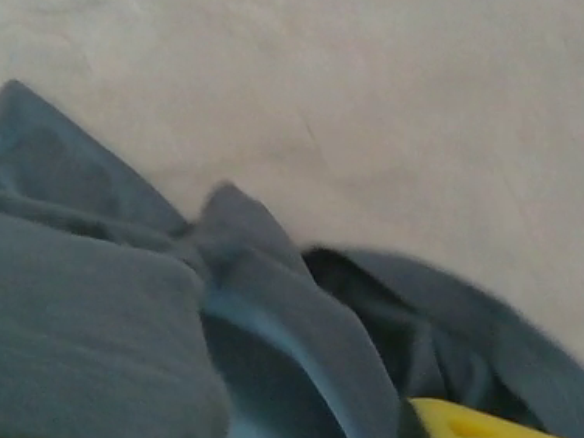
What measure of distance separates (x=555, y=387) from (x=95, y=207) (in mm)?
256

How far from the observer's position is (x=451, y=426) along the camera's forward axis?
81 mm

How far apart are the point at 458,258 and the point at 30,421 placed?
9.60 inches

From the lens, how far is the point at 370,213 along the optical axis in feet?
1.024

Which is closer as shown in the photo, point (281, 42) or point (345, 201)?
point (345, 201)

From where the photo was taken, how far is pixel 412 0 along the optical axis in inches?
13.73

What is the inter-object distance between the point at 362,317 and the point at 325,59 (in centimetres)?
15.5

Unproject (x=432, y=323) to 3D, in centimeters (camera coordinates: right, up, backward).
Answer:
(6.2, -4.6, -27.0)

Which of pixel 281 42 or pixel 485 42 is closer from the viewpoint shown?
pixel 485 42

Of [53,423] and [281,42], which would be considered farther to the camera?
[281,42]

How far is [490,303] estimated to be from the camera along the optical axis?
26.7 cm

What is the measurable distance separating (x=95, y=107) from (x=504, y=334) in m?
0.278

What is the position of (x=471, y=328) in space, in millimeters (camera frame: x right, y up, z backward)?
(78, -47, -266)

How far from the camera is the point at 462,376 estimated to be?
25.8 centimetres

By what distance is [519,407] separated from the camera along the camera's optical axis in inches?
9.75

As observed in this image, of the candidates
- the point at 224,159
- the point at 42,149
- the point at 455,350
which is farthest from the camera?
the point at 42,149

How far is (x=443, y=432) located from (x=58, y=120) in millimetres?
365

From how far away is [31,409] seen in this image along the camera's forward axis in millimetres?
77

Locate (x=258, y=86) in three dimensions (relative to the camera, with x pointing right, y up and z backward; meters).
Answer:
(-0.020, 0.078, -0.358)

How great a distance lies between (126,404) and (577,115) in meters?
0.282

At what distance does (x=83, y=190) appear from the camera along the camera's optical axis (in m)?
0.362

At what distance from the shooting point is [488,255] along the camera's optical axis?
0.289m

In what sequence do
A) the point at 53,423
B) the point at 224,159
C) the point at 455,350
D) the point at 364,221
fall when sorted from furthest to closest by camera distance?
the point at 224,159 > the point at 364,221 > the point at 455,350 > the point at 53,423
